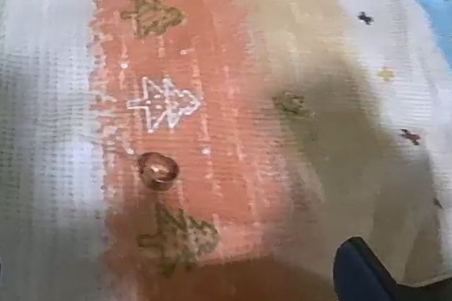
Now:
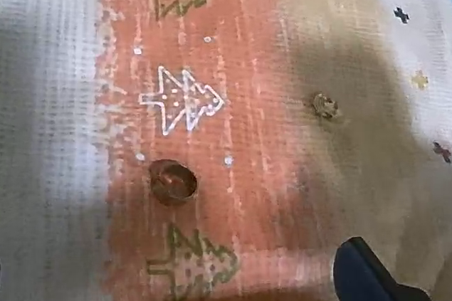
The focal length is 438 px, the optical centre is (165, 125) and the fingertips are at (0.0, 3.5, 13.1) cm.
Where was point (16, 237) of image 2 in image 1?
[28, 219]
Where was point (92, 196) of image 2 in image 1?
[90, 184]
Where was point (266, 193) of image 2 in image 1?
[242, 178]
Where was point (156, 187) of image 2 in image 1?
[144, 175]
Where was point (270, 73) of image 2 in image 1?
[242, 77]
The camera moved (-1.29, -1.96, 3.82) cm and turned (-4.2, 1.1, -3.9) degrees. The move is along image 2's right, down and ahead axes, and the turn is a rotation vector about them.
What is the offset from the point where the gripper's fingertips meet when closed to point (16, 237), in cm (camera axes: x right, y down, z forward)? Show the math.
In image 1: (28, 219)
Lens distortion: noticeable, but triangulation still works here
Corrected for the turn = (28, 219) rotated by (4.2, -1.1, 3.9) degrees = (15, 177)
Disparity in y = 177 - 237 = -60 px
Pixels from centre = 177 - 125 = 52 px
Depth = (focal length * move down - pixels from centre * move ahead) / disparity = (438 * (-1.96) - 52 * 3.82) / (-60) = (-858.48 - 198.64) / (-60) = -1057.12 / (-60) = 17.6 cm
Right of the camera: about -6.4 cm
Down from the camera: about 4.8 cm
From the fingertips = (right, down, depth) - fingertips = (-6.4, 4.8, 17.6) - (0.0, 3.5, 13.1) = (-6.4, 1.3, 4.5) cm
If I closed now, would that point be between the fingertips? no
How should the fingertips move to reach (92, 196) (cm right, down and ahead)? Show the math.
In image 1: (90, 184)
Lens distortion: small
Corrected for the turn = (90, 184) rotated by (4.2, -1.1, 3.9) degrees = (79, 146)
Disparity in y = 146 - 196 = -50 px
Pixels from centre = 146 - 125 = 21 px
Depth = (focal length * move down - pixels from centre * move ahead) / disparity = (438 * (-1.96) - 21 * 3.82) / (-50) = (-858.48 - 80.22) / (-50) = -938.7 / (-50) = 18.8 cm
Right of the camera = (x - centre x) * depth / focal length = (92 - 165) * 18.8 / 438 = -3.1 cm
Down from the camera = (y - centre y) * depth / focal length = (196 - 125) * 18.8 / 438 = 3.0 cm
From the fingertips = (right, down, depth) - fingertips = (-3.1, 3.0, 18.8) - (0.0, 3.5, 13.1) = (-3.1, -0.5, 5.7) cm
If I closed now, would that point be between the fingertips? no
